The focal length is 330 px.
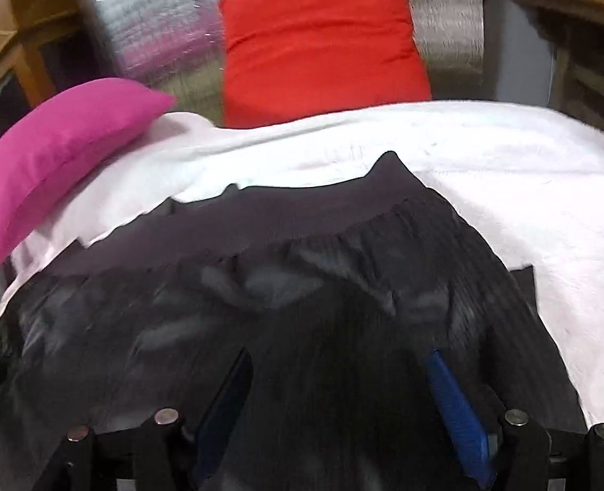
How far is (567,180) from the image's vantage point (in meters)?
0.26

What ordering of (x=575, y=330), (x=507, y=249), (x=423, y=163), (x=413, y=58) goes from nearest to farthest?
(x=575, y=330) → (x=507, y=249) → (x=423, y=163) → (x=413, y=58)

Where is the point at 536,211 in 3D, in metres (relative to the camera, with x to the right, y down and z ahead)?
(0.213, -0.035, 0.245)

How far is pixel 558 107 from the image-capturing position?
2.090 ft

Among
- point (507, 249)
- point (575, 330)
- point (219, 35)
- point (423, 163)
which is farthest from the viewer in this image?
point (219, 35)

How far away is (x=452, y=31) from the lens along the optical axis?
583 mm

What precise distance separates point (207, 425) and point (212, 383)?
1.6 cm

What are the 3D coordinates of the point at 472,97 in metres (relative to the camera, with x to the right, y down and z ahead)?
(0.418, -0.384, 0.690)

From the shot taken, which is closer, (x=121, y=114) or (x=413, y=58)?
(x=121, y=114)

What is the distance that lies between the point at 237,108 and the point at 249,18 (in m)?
0.23

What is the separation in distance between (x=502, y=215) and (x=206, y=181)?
354 mm

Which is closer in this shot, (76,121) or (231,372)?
(231,372)

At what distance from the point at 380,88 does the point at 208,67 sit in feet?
1.61

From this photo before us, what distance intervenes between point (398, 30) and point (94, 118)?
529 mm

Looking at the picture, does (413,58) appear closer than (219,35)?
Yes

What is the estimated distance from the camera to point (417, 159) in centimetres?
34.2

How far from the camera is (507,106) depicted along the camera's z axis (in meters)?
0.43

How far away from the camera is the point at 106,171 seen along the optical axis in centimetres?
41.2

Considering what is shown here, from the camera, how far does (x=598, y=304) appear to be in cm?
16.6

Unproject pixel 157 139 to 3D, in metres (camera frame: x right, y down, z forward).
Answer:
(-0.224, -0.164, 0.453)

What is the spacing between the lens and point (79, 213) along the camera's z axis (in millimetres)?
402

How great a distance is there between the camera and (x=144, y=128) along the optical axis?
371 mm

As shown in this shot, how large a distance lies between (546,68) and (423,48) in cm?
38.3
